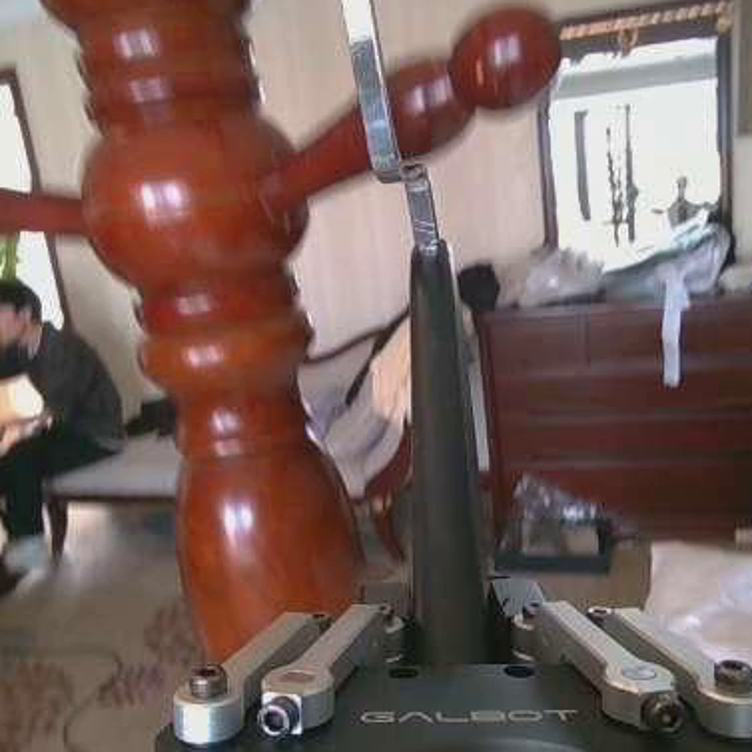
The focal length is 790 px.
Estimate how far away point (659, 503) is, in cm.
293.4
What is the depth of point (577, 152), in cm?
305.7
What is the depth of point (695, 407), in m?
2.797
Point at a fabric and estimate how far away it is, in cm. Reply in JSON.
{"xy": [54, 451], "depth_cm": 325.7}
